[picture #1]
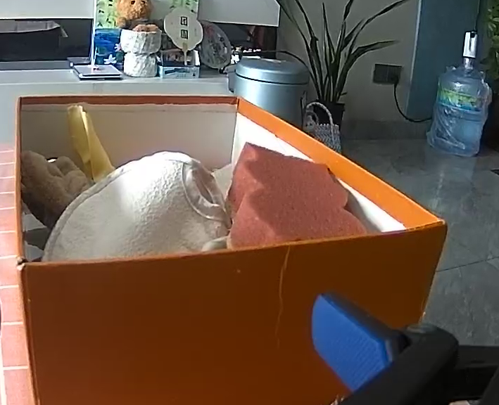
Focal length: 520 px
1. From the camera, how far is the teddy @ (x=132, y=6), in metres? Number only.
1.68
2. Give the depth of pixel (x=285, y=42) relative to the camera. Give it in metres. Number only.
2.09
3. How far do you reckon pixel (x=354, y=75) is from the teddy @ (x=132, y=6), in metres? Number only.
1.07
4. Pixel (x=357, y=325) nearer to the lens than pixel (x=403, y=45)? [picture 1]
yes
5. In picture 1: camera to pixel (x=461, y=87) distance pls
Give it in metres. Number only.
2.29
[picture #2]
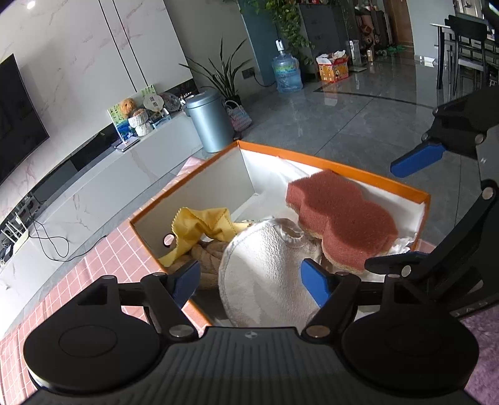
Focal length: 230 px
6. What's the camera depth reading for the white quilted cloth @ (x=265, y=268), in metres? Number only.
0.19
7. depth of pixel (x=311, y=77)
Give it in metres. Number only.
2.28
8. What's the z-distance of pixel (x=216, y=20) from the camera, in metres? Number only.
1.55
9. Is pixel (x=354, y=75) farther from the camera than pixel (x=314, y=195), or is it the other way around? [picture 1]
pixel (x=354, y=75)
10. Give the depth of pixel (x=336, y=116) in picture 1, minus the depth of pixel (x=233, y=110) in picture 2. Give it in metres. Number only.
0.37
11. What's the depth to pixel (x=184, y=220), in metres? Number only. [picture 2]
0.25
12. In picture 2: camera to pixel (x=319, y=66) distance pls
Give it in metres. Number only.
2.12
